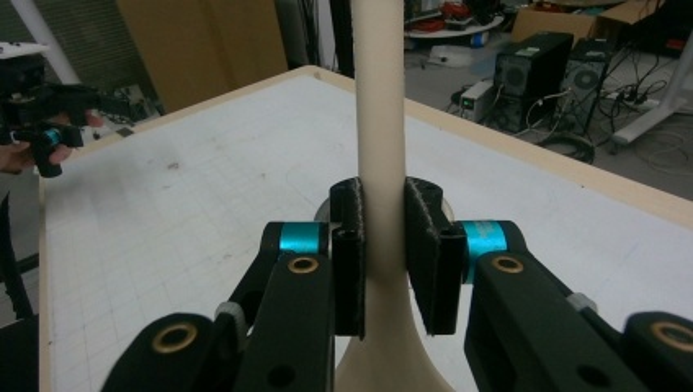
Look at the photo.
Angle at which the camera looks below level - 38°
